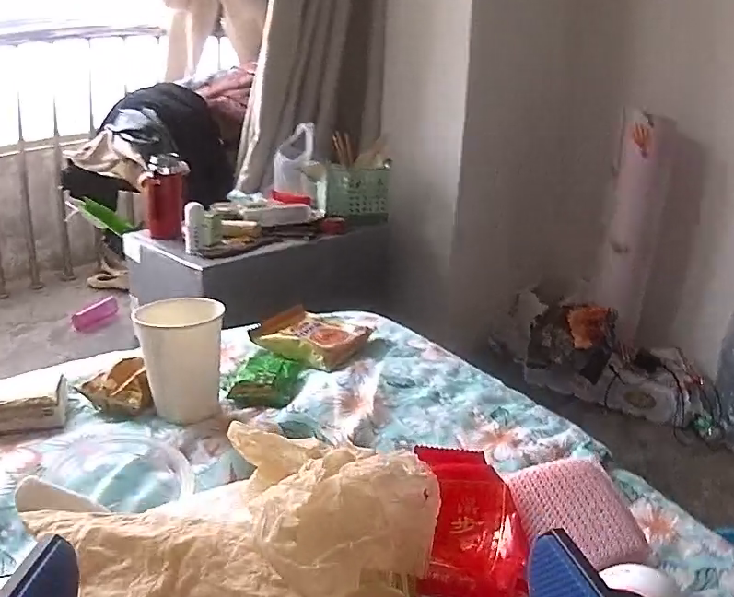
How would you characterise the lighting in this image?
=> Bright, overexposed daylight from the upper left
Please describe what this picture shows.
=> A table with a floral covering holds a pale cup, snack packets, a crumpled tan bag, a red packet and a pink textured item, with a grey box bearing assorted items, a curtain and a railing behind it.
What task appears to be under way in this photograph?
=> Possibly tidying a cluttered table
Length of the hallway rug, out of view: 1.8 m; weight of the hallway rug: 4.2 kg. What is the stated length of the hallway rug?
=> 1.8 m
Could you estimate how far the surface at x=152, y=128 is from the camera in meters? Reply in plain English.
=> The camera is separated from the surface at x=152, y=128 by 1.46 m.
